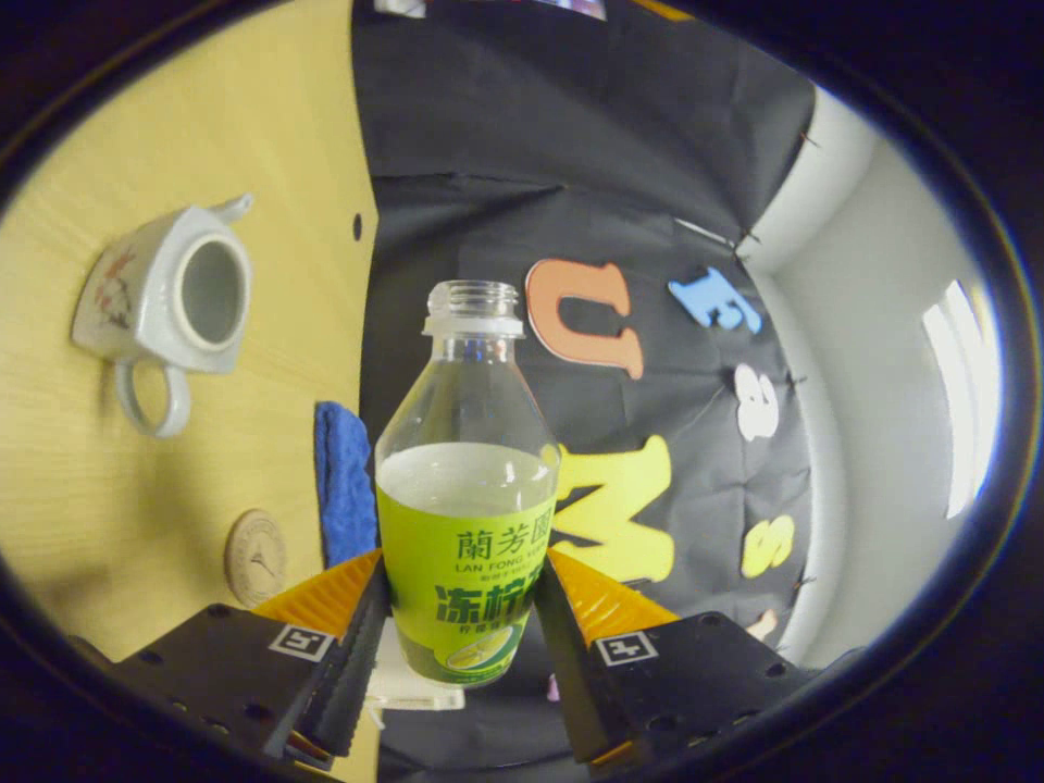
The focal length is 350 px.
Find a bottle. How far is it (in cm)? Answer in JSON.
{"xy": [465, 444], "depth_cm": 9.7}
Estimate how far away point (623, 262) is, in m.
0.911
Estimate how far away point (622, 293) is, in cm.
86.3
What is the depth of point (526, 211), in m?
0.880
